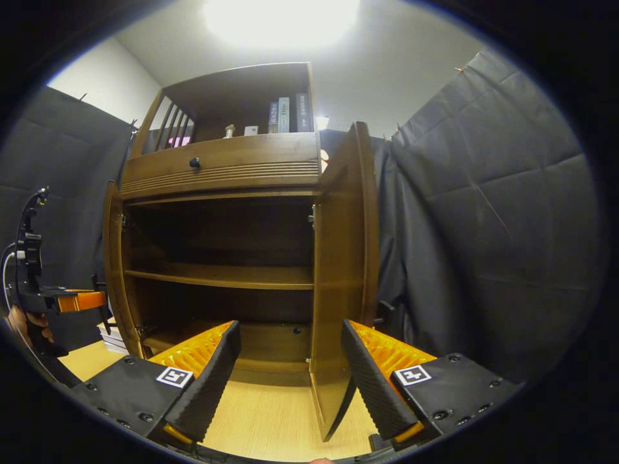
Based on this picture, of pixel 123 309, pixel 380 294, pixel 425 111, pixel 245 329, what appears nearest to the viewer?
pixel 123 309

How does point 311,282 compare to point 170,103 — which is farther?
point 170,103

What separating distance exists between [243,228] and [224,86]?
677mm

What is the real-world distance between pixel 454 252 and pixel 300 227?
0.684 metres

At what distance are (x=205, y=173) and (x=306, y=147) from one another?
0.247 metres

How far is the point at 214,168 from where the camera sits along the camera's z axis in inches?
16.77

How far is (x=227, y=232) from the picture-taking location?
0.771 meters

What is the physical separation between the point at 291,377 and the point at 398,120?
6.282ft

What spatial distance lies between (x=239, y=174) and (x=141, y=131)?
48.2 cm

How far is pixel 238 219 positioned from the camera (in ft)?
2.548

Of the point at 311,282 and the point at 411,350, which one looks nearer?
the point at 411,350

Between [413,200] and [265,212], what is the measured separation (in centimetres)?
89.0

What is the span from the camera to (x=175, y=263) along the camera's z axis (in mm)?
610

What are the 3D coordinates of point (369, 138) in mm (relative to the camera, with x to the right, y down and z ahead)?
(52, -90, 155)

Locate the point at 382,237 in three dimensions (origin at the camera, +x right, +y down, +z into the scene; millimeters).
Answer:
(474, 38, 1291)

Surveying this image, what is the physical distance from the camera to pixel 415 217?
1078 mm

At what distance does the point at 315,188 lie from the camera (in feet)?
1.393

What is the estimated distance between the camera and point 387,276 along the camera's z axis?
1243 millimetres

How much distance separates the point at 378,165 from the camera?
1.410 m

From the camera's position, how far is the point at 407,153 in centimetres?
116.1

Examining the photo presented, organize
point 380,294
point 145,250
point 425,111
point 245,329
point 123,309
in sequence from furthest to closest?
1. point 380,294
2. point 425,111
3. point 245,329
4. point 145,250
5. point 123,309

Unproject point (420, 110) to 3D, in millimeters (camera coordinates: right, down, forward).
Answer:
(691, -825, 912)

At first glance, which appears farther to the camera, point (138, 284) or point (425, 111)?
point (425, 111)
